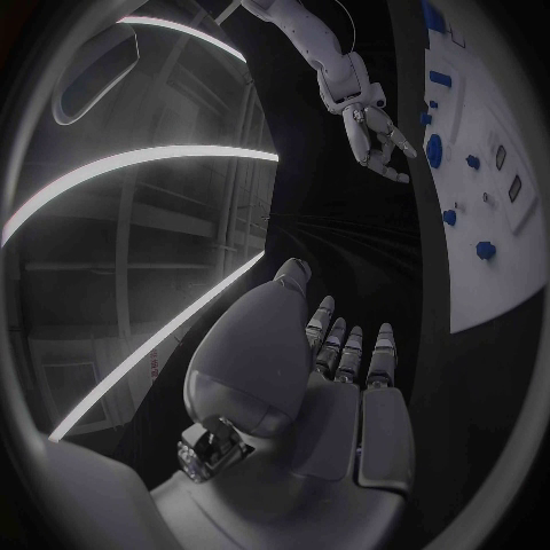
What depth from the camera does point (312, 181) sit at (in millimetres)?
1384

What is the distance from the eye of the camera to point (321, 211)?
4.467ft

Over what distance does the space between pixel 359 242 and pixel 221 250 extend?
1.964 meters

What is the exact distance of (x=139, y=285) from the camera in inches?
70.96

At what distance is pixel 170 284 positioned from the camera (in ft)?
7.302

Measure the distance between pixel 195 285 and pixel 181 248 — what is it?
566mm

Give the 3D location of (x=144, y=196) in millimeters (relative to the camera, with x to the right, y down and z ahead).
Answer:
(-1850, -872, 1606)

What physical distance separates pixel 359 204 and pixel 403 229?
394mm

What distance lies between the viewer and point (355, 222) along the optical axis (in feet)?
3.824

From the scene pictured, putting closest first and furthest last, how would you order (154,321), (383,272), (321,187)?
(383,272)
(321,187)
(154,321)

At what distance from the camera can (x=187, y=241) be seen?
7.568ft

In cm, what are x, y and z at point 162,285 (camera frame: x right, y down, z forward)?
(-186.5, 14.8, 211.5)

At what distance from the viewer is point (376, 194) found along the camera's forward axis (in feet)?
3.293

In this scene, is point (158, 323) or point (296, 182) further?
point (158, 323)

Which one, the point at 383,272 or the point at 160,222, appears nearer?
the point at 383,272

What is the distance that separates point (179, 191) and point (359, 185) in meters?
2.440

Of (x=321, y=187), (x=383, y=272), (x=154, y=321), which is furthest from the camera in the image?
(x=154, y=321)

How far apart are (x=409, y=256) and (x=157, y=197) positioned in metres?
2.917

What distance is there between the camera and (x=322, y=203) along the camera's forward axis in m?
1.347

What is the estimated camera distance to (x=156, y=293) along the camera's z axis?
2049mm

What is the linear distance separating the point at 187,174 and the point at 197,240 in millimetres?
901

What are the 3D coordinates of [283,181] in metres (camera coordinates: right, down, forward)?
(0.068, -0.835, 1.631)

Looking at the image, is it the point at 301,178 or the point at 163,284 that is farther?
the point at 163,284
